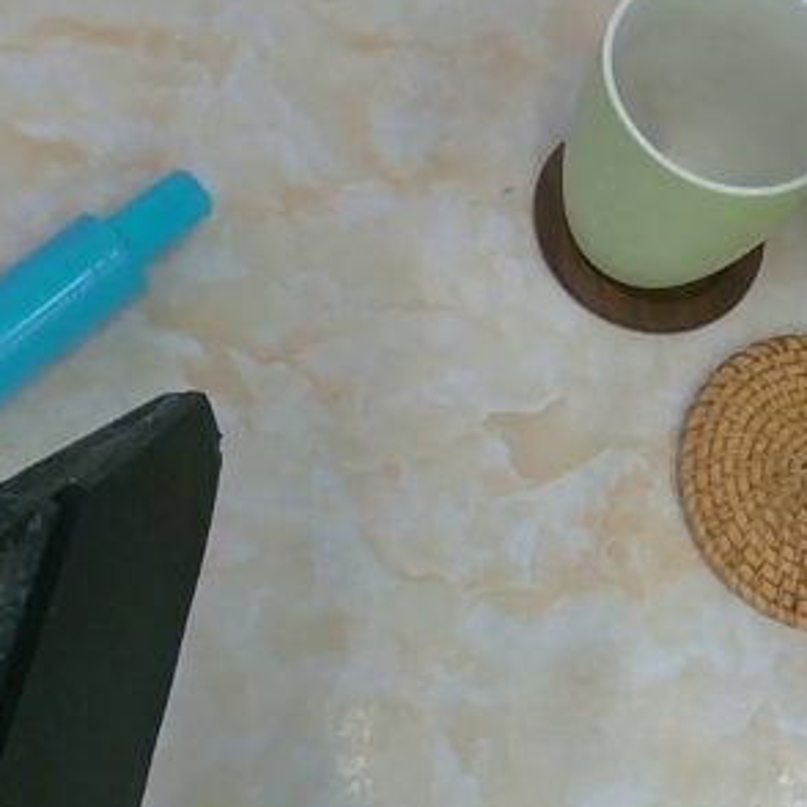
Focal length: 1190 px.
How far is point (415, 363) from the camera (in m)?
0.42
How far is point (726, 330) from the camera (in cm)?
44.5
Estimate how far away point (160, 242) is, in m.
0.39
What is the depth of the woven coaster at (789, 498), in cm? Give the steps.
Physical size ≈ 10.4 cm
Edges: (794, 624), (798, 335)
Size in pixels = √((798 − 794)² + (624 − 335)²) = 289 px
Distance = focal length × physical size / size in pixels = 1190 × 10.4 / 289 = 42.8 cm
